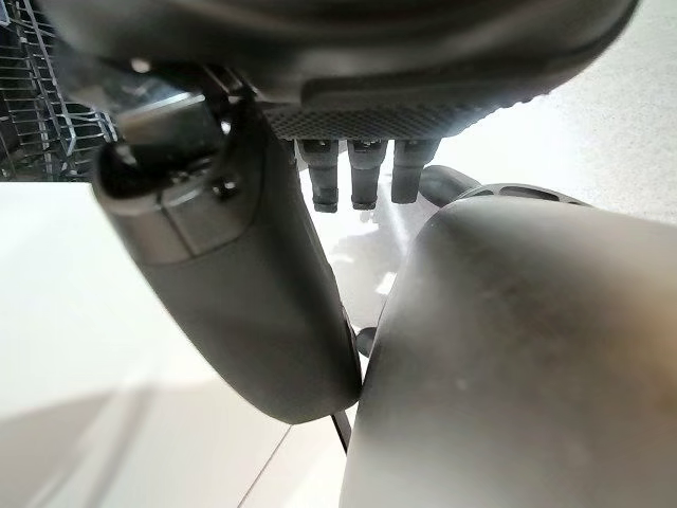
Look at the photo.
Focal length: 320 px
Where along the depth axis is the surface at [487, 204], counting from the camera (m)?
Roughly 0.103 meters.

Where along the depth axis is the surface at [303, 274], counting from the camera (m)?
Roughly 0.063 meters.

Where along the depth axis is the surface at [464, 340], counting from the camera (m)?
Roughly 0.065 meters.

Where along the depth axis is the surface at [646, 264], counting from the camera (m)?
Roughly 0.064 meters.

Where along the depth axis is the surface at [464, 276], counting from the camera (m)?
Roughly 0.078 meters.

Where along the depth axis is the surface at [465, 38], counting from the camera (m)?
Roughly 0.046 meters.

